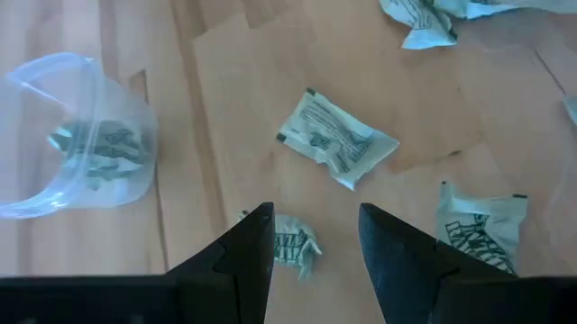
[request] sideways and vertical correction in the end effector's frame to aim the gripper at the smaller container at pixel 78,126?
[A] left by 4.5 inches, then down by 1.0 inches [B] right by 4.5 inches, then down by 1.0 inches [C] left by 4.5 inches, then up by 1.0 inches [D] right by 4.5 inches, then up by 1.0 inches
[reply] C
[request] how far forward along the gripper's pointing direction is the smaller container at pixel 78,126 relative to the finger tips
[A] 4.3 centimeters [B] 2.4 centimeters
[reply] A
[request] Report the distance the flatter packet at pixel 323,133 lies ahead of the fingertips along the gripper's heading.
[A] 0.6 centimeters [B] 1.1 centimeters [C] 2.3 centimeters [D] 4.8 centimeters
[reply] D
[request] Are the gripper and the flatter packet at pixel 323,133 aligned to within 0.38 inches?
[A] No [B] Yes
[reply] A
